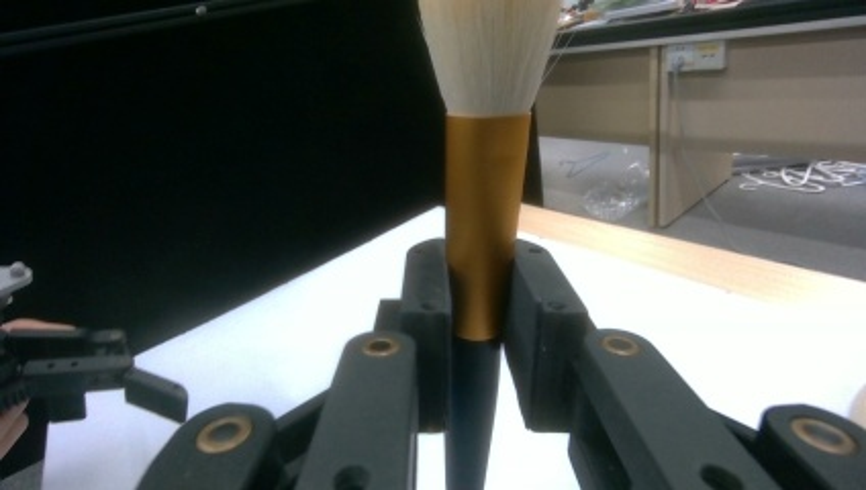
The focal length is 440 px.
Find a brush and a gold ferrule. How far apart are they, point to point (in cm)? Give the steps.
Brush: pixel (489, 35), depth ≈ 7.4 cm
Gold ferrule: pixel (485, 139), depth ≈ 8.2 cm
Difference across the image ≈ 1.6 cm
Depth difference = 8.2 − 7.4 = 0.8 cm
Straight-line distance = √(difference across the image² + depth difference²) = √(1.6² + 0.8²) = 1.8 cm
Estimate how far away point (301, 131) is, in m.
1.152
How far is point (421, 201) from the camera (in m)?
1.431
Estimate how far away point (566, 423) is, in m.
0.082
